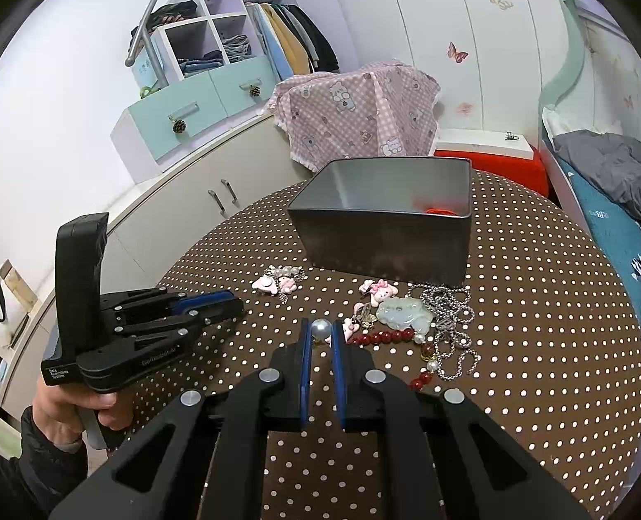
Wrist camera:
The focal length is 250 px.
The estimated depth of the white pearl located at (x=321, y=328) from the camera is 12.4 centimetres.
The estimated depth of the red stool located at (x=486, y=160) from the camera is 101.6 centimetres.
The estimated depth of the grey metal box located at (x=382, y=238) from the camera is 17.9 centimetres.
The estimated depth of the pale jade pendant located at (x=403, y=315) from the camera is 17.0 centimetres.
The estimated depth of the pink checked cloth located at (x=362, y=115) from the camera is 84.3 centimetres.
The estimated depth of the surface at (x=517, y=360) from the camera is 12.0 centimetres.
